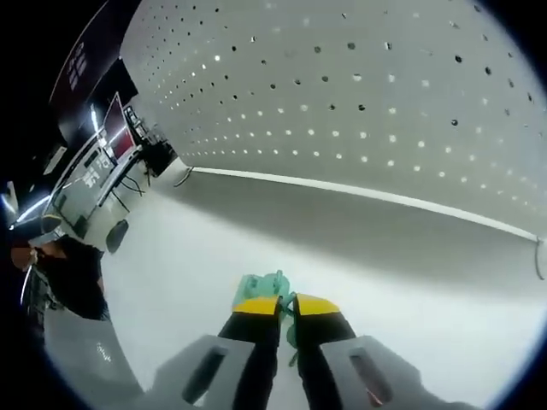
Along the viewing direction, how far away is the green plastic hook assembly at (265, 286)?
14.5 centimetres
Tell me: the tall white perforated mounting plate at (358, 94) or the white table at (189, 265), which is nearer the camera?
The tall white perforated mounting plate
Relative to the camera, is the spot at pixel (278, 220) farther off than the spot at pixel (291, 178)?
Nope
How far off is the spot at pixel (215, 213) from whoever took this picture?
24.9 centimetres
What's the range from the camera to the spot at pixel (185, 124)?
24.6 centimetres
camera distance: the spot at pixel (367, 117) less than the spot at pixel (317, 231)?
Yep
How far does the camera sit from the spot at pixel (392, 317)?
10.5 centimetres
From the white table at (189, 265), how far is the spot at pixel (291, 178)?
17.8 centimetres
